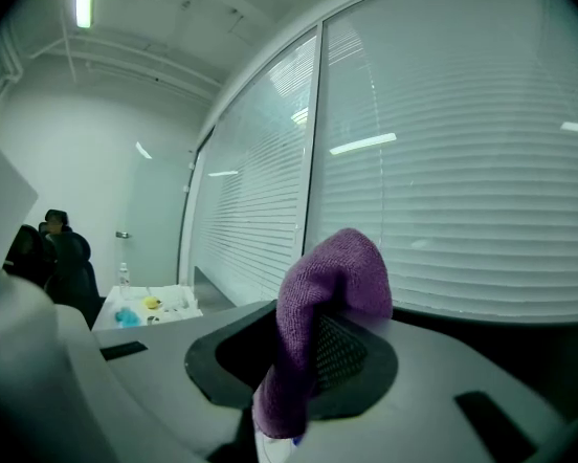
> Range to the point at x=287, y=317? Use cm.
approximately 8.8 centimetres
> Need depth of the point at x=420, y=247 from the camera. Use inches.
approximately 8.2 inches
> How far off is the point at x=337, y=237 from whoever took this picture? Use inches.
approximately 3.7 inches
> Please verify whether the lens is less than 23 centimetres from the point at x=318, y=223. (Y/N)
N
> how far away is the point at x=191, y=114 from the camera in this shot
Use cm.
approximately 188.4 centimetres
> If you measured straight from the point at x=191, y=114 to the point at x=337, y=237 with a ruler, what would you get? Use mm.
approximately 2984 millimetres
